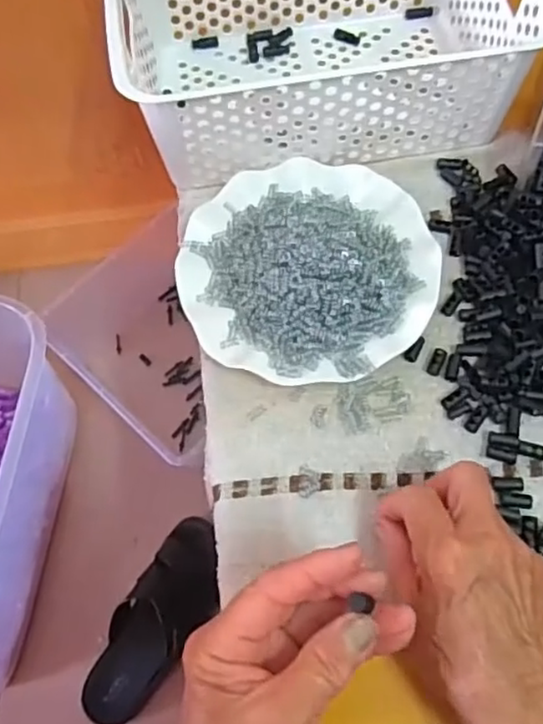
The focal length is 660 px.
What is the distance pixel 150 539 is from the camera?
35.59 inches

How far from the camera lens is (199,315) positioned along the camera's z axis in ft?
1.494

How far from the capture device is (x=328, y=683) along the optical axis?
299 millimetres

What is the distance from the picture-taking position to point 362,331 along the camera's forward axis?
44.3 cm

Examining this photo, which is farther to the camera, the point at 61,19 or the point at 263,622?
the point at 61,19

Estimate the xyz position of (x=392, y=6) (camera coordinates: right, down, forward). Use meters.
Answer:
(0.112, -0.330, 0.588)

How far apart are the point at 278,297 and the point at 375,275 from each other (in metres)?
0.068

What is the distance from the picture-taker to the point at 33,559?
2.784ft

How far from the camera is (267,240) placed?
1.496 feet

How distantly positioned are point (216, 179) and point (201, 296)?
0.108m

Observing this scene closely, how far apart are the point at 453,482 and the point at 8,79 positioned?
2.208 feet

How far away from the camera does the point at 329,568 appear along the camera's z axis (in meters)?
0.310

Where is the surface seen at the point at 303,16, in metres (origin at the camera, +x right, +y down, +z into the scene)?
(0.030, -0.318, 0.584)

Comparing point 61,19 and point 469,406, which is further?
point 61,19

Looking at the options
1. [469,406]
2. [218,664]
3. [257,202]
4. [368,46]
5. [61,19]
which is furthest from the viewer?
[61,19]

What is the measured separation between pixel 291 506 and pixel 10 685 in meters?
0.611

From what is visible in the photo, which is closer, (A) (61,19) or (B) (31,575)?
(A) (61,19)

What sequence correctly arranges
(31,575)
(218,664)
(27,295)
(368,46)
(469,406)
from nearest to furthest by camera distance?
(218,664) < (469,406) < (368,46) < (31,575) < (27,295)

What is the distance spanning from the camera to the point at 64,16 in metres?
0.673

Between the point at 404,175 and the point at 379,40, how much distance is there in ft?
0.516

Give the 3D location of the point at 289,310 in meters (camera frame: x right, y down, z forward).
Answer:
(0.012, -0.035, 0.442)

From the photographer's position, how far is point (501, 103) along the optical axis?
19.01 inches

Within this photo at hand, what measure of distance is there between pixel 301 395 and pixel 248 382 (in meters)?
0.037
